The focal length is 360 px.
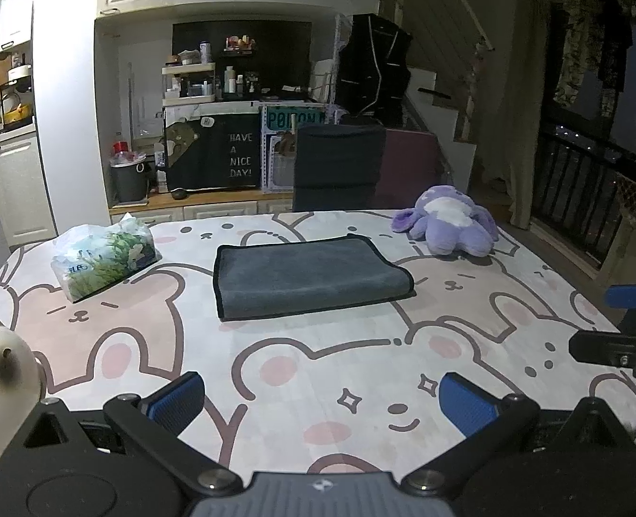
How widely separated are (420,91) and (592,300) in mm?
1855

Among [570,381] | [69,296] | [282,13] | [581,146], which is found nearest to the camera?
[570,381]

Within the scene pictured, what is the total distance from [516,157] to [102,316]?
3294 millimetres

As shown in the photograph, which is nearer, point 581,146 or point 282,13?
point 282,13

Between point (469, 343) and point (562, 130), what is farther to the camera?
point (562, 130)

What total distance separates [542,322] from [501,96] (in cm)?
299.4

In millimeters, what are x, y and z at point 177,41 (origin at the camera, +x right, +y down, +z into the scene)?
(-942, -1503, 1957)

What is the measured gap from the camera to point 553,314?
537mm

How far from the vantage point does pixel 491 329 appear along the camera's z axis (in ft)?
1.637

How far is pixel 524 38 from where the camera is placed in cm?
229.9

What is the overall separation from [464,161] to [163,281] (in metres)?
2.533

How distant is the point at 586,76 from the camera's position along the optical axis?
1.940 metres

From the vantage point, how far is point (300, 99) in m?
2.295

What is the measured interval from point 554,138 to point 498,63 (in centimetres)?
82.3

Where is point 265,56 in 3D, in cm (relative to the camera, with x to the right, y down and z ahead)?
(-36.3, -142.2, 218.3)

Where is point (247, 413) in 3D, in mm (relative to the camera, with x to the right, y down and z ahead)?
(-77, 164, 349)

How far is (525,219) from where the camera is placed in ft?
9.242

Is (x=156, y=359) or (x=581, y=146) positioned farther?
(x=581, y=146)

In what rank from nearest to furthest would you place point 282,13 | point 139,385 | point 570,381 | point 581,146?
point 139,385, point 570,381, point 282,13, point 581,146

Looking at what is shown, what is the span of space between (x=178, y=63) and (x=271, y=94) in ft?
2.292

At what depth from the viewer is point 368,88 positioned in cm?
202.1

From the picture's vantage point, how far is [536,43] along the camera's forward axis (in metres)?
2.238

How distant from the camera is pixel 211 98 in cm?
198.5
